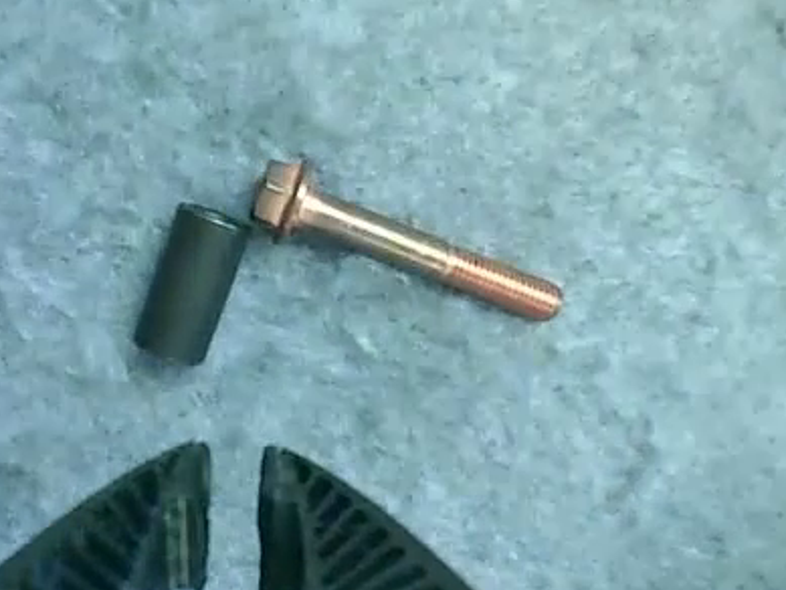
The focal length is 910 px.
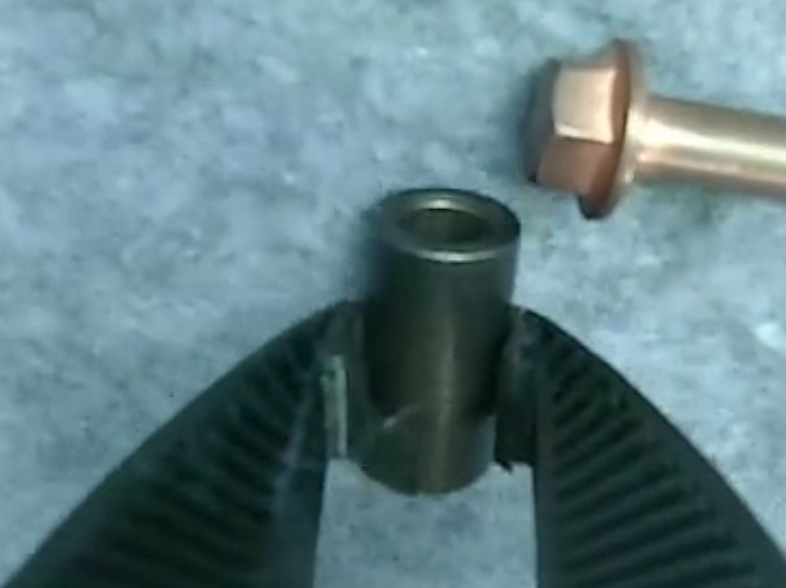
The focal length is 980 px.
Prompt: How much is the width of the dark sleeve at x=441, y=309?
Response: Width-wise, the dark sleeve at x=441, y=309 comes in at 1.6 centimeters.

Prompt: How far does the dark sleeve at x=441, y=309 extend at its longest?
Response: The longest visible dimension of the dark sleeve at x=441, y=309 is 3.6 centimeters.

